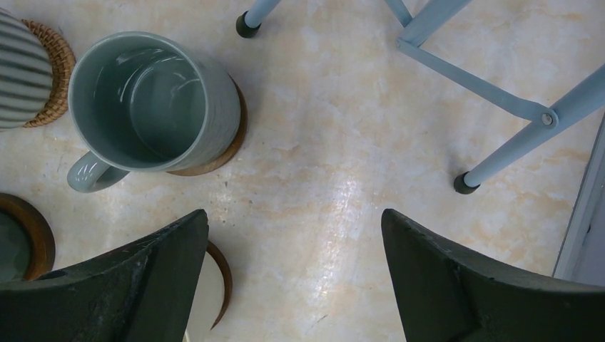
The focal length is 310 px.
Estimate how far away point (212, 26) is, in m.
0.286
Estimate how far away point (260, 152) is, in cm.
29.7
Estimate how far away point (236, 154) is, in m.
0.296
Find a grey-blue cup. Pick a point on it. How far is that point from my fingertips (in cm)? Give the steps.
Where the fingertips would meet: at (294, 215), depth ~ 14.9 cm
Grey-blue cup: at (154, 100), depth ~ 27.4 cm
Ahead = object depth - fingertip depth = 27.4 - 14.9 = 12.5 cm
Right of the fingertips ~ -12.8 cm
Down from the fingertips ~ -8.6 cm
Distance = sqrt(ahead**2 + right**2 + down**2) = sqrt(12.5**2 + (-12.8)**2 + (-8.6)**2) = 19.9 cm
